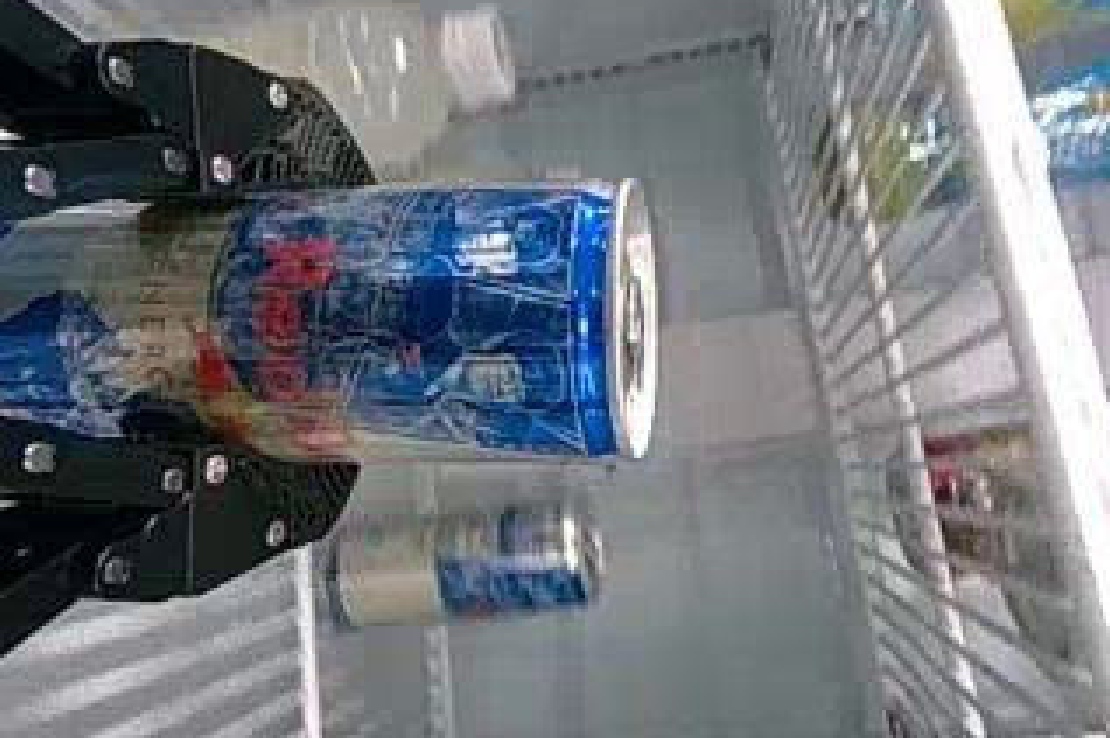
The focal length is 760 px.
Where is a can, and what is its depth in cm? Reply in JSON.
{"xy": [414, 323], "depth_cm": 12.3}
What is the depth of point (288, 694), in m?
0.33
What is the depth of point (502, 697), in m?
0.51
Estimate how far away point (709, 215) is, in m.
0.55
